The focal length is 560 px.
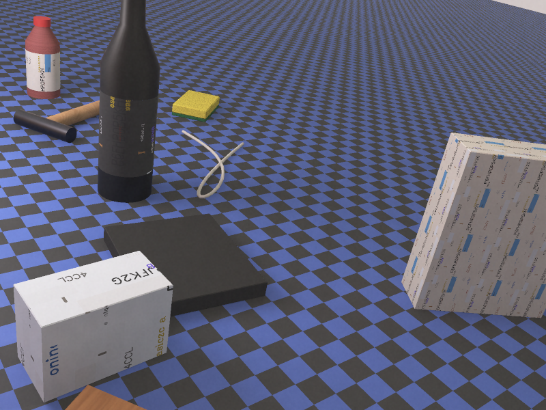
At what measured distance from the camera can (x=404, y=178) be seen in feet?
3.382

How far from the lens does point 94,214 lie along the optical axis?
74.3 cm

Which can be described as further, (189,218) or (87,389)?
(189,218)

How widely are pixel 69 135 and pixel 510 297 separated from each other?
0.705 meters

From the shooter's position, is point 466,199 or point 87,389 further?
point 466,199

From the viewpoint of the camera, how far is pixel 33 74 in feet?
3.478

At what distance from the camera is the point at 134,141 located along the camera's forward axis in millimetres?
745

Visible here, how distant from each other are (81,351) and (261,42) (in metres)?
1.556

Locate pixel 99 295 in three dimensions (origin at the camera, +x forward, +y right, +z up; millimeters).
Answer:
(475, -147, -77)

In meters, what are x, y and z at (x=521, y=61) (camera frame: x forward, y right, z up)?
(2.387, 1.061, 0.610)

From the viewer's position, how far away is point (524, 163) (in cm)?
59.3

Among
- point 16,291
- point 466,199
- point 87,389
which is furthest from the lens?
point 466,199

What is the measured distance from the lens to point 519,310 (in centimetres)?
69.3

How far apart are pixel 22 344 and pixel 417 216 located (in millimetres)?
621

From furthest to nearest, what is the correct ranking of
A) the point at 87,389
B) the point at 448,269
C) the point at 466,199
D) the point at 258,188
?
the point at 258,188 > the point at 448,269 > the point at 466,199 > the point at 87,389

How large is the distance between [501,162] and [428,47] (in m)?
1.878

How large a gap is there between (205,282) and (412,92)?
1.169m

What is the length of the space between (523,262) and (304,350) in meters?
0.285

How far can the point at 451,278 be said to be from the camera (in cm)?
65.8

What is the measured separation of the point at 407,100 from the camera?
151.7 cm

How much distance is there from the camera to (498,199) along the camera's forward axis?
2.004 feet

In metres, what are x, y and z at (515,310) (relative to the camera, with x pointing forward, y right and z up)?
(0.692, 0.300, -0.130)

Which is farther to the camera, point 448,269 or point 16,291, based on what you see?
point 448,269
